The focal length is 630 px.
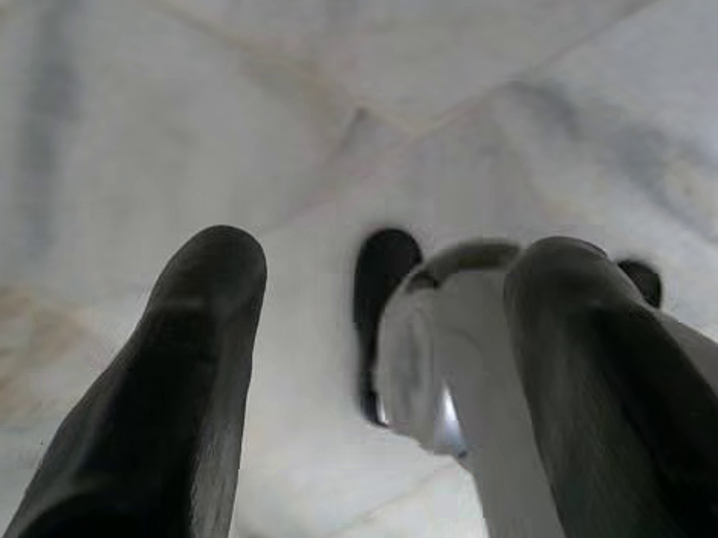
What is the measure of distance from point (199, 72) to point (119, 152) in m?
0.11

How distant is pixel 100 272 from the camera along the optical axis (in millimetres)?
620

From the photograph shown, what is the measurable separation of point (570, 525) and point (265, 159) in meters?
0.57

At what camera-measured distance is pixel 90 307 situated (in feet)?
2.05

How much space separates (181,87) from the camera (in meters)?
0.60

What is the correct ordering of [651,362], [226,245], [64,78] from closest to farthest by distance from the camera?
[651,362], [226,245], [64,78]

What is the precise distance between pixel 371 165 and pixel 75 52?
0.31 m

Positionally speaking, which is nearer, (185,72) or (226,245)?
(226,245)

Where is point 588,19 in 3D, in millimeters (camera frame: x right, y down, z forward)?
(227, -248, 611)

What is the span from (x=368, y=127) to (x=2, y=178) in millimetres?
368

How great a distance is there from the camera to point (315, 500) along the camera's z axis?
66.3cm

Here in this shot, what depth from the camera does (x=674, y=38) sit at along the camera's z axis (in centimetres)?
61.8

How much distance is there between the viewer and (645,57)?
619mm

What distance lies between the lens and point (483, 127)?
2.037 ft

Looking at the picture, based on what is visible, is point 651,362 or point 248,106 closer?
point 651,362

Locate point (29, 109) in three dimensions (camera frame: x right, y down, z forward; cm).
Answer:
(-32.5, -15.8, 59.4)

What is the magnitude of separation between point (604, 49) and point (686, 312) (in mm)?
285

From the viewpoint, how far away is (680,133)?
632mm

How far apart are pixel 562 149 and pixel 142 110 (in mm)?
421

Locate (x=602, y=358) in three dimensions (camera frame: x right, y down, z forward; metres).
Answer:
(0.028, 0.010, 0.072)

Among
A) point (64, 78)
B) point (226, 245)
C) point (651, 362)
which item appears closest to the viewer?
point (651, 362)

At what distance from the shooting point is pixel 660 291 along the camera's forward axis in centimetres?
65.4

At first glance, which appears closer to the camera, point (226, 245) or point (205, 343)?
point (205, 343)
